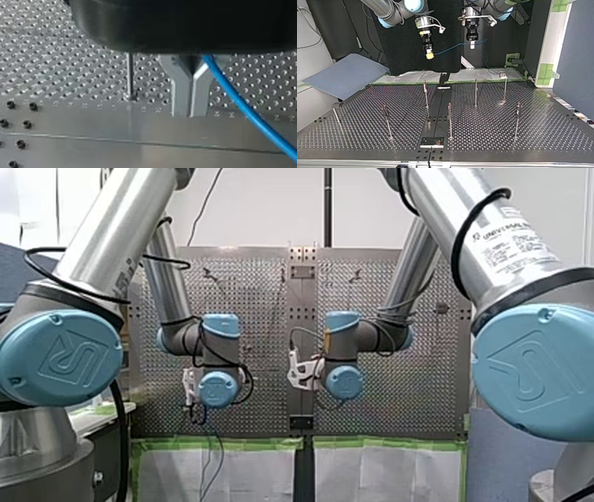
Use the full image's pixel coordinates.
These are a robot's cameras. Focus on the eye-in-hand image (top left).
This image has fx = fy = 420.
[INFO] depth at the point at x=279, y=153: 53.1 cm
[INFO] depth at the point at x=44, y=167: 51.6 cm
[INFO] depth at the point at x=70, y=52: 64.9 cm
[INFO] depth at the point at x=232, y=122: 56.4 cm
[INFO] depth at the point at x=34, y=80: 61.0 cm
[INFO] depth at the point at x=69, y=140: 54.3 cm
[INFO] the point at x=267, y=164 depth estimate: 52.0 cm
